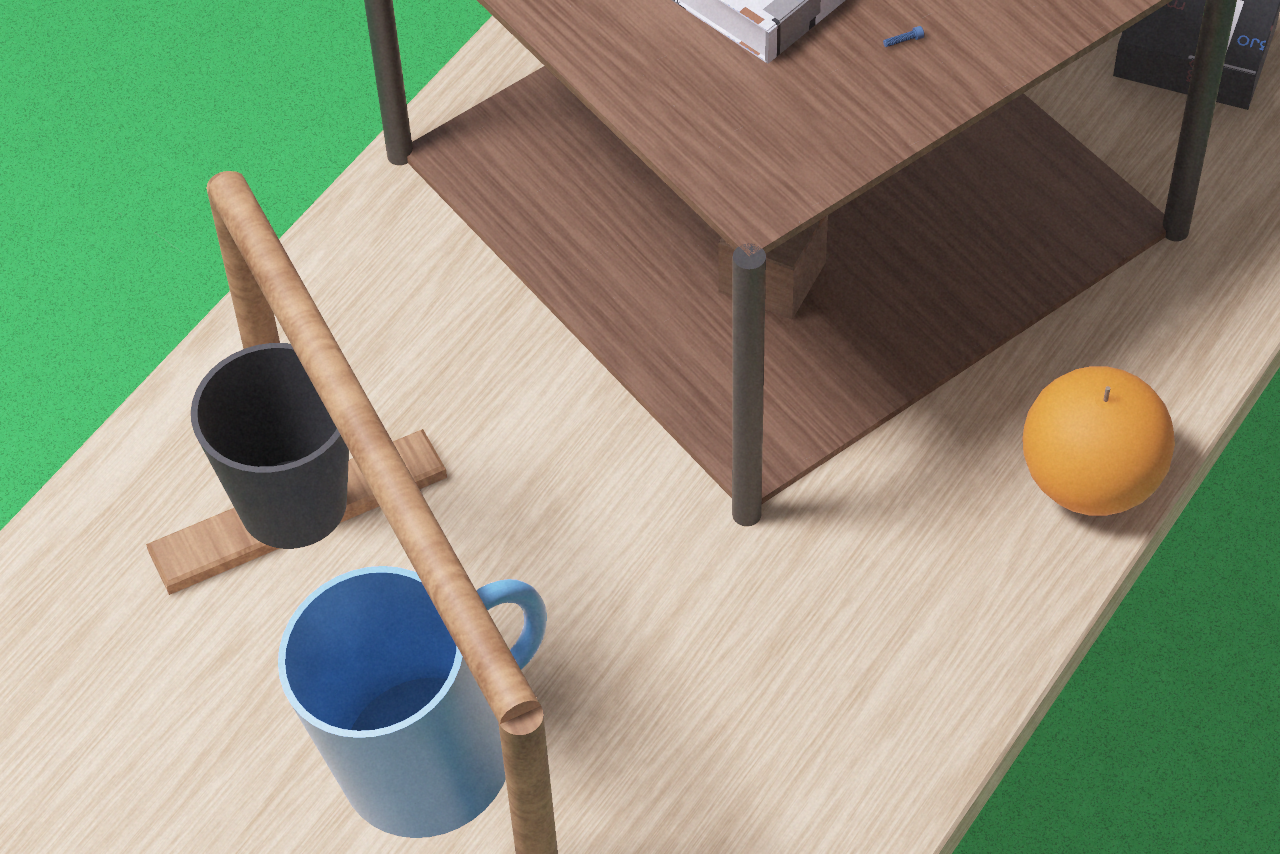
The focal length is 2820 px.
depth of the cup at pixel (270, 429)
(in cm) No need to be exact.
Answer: 129 centimetres
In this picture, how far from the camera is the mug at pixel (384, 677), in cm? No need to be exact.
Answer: 125 centimetres
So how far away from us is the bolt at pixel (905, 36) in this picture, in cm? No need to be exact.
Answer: 139 centimetres
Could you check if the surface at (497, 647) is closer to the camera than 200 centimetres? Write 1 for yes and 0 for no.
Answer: 1
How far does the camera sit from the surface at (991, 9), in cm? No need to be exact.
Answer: 141 centimetres
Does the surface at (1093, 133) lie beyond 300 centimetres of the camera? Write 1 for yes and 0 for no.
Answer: 0
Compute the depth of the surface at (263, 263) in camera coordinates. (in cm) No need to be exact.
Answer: 125 centimetres
